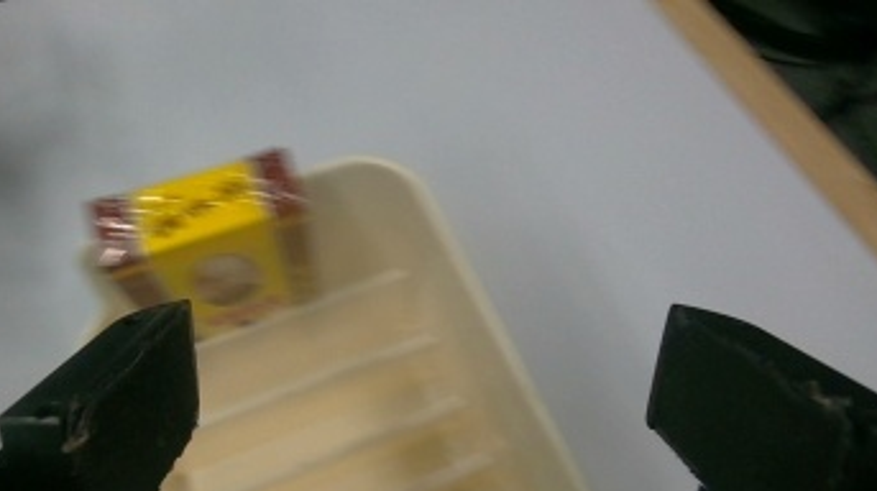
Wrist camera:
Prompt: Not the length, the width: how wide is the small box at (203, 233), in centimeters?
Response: 5.6 centimeters

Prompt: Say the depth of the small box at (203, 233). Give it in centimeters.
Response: 15.4 centimeters

